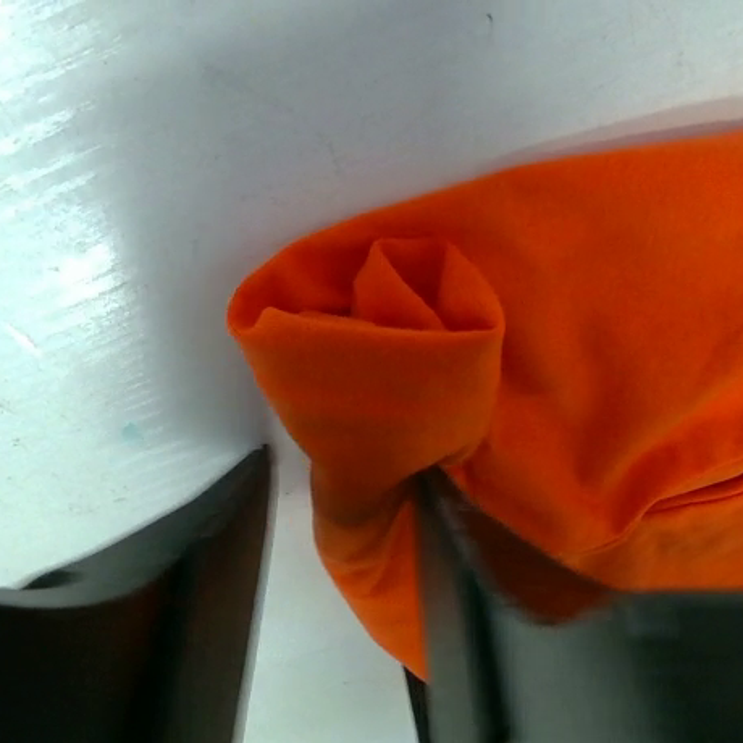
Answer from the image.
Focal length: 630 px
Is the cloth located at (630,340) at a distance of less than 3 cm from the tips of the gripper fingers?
no
